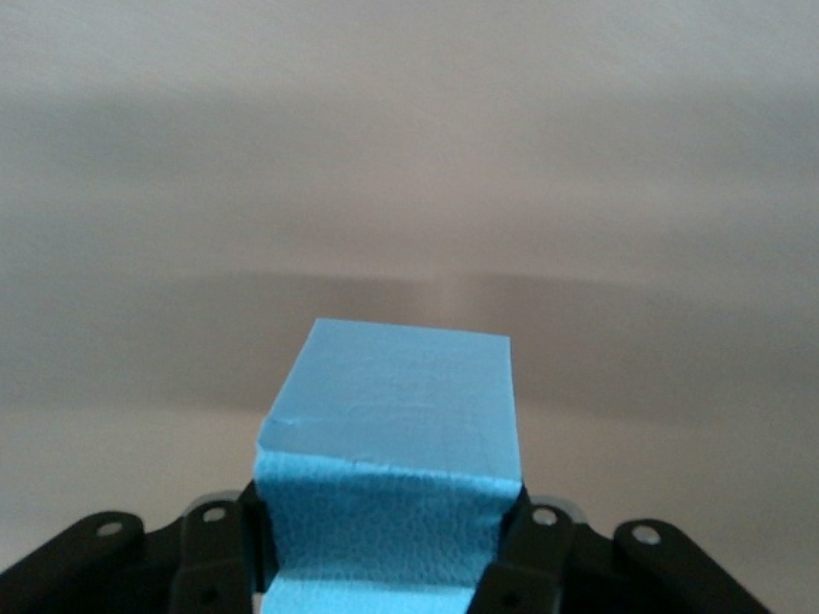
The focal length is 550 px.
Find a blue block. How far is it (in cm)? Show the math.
Pixel: (388, 468)
Endpoints: (255, 465), (519, 468)
Apparent span = √((519 − 255)² + (468 − 465)²) = 264 px
Real span ≈ 5.8 cm
Depth = focal length × real span ÷ apparent span = 550 × 5.8 ÷ 264 = 12.1 cm
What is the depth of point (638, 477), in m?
0.26
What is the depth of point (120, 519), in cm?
11.0
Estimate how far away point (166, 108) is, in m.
0.21
